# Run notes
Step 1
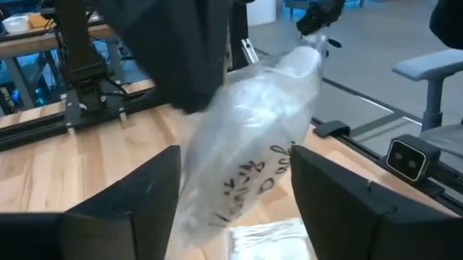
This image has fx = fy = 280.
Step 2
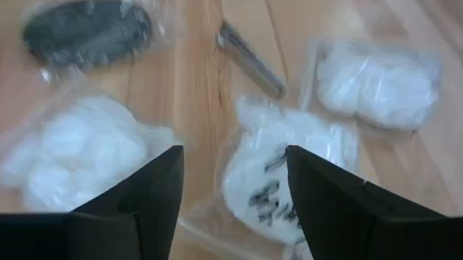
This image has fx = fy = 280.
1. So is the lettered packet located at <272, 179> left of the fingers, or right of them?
Right
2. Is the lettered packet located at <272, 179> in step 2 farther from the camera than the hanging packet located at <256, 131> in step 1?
Yep
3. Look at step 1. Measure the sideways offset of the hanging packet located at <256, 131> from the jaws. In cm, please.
0.4 cm right
